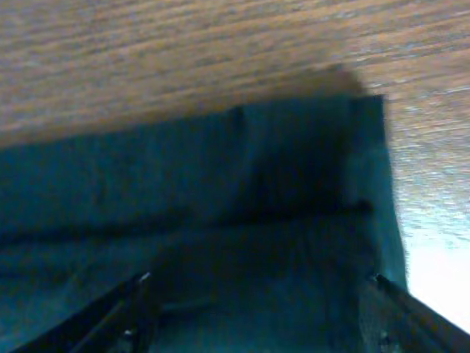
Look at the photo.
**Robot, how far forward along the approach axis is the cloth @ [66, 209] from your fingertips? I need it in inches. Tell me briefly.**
Something like 0.9 inches.

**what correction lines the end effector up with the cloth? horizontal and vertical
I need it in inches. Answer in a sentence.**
2.6 inches to the left and 0.6 inches up should do it.

